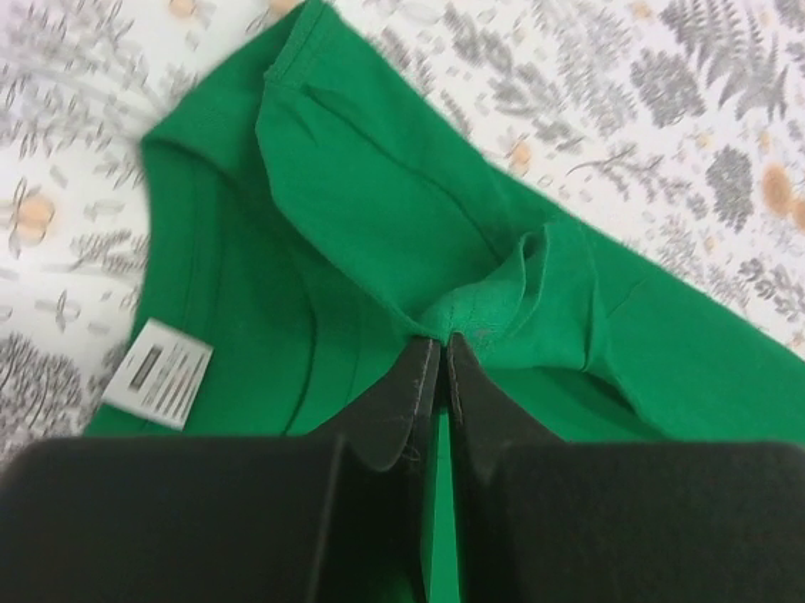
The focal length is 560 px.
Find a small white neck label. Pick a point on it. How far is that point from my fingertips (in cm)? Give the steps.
Where the fingertips would meet: at (439, 343), depth ≈ 14.9 cm
Small white neck label: at (153, 385), depth ≈ 20.1 cm
Forward = object depth − fingertip depth = 20.1 − 14.9 = 5.2 cm
Right of the fingertips ≈ -10.4 cm
Down from the fingertips ≈ 2.2 cm
Total distance = √(forward² + right² + down²) = √(5.2² + (-10.4)² + 2.2²) = 11.8 cm
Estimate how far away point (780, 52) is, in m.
0.449
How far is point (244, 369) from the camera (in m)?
0.221
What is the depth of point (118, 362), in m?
0.202
